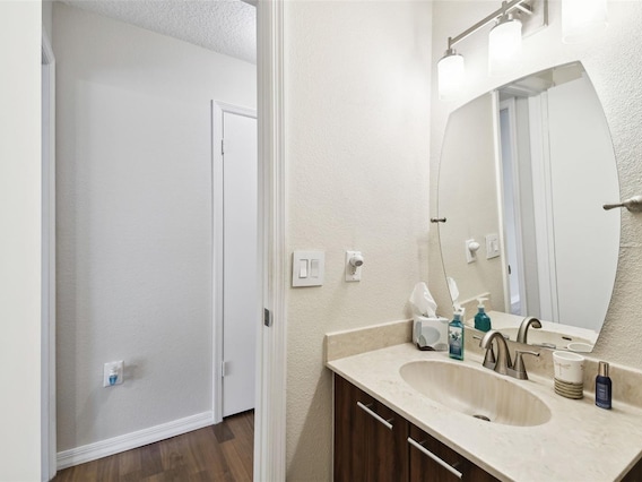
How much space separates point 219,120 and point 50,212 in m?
1.05

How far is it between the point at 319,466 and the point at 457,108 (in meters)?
1.48

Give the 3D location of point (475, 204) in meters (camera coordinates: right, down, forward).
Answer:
(0.60, -0.14, 1.20)

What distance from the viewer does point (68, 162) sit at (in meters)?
1.70

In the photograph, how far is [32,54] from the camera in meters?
0.40

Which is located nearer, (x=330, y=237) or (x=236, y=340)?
(x=330, y=237)

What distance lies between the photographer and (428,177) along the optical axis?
1.39 m

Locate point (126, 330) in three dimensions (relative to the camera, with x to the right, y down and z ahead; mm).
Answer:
(-1111, 514, 1844)

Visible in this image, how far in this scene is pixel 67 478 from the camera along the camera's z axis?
1628 millimetres

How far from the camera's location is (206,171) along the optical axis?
2059 mm

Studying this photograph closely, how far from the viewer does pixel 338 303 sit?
1154mm

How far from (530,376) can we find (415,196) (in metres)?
0.77

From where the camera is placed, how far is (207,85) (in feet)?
6.79

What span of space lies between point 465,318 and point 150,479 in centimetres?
173

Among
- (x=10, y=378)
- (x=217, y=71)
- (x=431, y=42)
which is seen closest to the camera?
(x=10, y=378)

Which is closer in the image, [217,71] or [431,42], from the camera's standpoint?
[431,42]

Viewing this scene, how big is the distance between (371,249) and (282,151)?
1.64 ft

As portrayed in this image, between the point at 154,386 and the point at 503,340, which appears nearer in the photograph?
the point at 503,340

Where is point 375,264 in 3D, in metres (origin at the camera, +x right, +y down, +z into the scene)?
(0.22, 0.09, 1.24)

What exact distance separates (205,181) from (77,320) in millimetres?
1028

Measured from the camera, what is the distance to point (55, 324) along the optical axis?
166 cm

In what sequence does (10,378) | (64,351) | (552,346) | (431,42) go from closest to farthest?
(10,378) → (552,346) → (431,42) → (64,351)

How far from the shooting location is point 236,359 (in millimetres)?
2150
